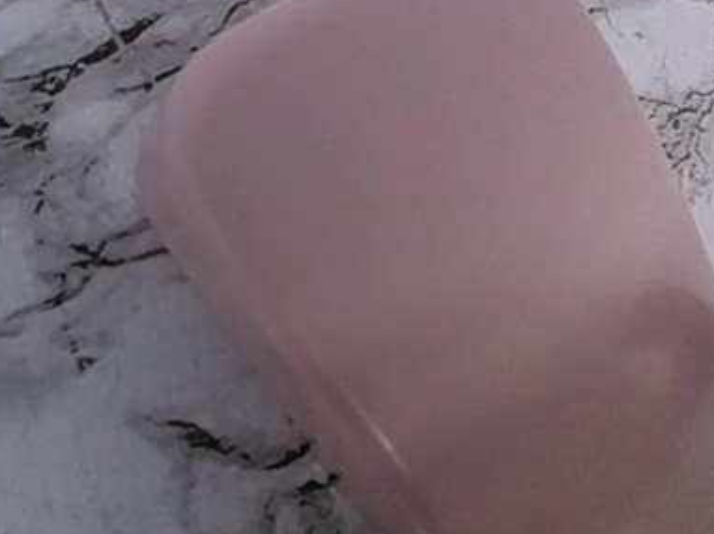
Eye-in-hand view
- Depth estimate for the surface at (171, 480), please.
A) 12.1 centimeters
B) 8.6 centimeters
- B)
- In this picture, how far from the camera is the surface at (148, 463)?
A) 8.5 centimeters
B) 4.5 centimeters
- A)
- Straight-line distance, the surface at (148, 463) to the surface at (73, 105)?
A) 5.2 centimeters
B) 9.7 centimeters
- A)
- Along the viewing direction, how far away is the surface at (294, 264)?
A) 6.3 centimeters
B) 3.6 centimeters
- A)
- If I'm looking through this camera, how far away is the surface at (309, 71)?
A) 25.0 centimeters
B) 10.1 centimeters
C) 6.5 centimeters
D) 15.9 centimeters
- C)
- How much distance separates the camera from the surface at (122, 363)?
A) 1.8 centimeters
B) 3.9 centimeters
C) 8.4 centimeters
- C)
